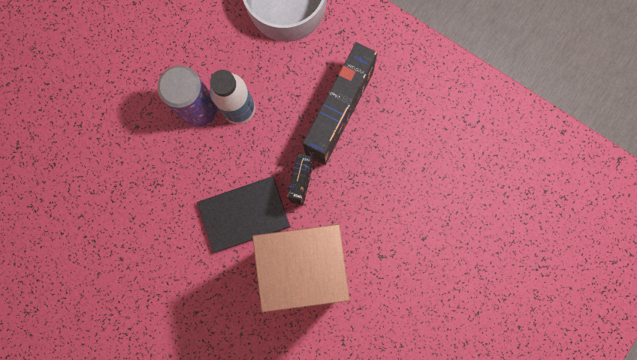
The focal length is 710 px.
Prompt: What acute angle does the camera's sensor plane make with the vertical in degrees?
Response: ~83°

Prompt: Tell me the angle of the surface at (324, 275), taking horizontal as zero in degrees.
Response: ~0°

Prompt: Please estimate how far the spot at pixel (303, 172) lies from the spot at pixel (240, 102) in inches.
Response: ~5 in

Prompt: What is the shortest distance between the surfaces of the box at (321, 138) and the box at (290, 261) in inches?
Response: ~4 in

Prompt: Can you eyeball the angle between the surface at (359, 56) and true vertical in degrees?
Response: ~90°

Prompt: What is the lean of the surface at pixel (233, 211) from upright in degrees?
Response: ~90°

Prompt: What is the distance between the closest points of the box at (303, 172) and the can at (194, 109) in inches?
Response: ~5 in

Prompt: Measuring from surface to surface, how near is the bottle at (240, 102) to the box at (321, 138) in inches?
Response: ~4 in

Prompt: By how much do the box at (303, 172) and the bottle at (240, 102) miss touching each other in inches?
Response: ~4 in

